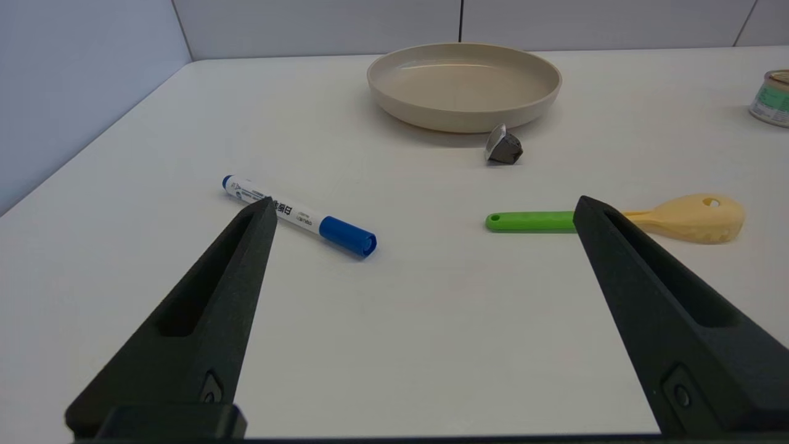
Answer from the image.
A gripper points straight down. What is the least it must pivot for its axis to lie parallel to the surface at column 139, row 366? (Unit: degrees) Roughly 83°
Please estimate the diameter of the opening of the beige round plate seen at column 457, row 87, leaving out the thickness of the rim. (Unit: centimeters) Roughly 20.5 cm
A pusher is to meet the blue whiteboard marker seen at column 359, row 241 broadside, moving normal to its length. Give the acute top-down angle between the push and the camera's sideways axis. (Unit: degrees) Roughly 55°
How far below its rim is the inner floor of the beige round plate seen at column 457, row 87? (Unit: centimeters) Roughly 3.0 cm
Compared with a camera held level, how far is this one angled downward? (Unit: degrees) Roughly 39°
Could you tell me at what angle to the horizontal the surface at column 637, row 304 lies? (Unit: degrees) Roughly 88°
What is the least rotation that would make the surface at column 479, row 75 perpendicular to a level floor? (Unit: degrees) Roughly 81°
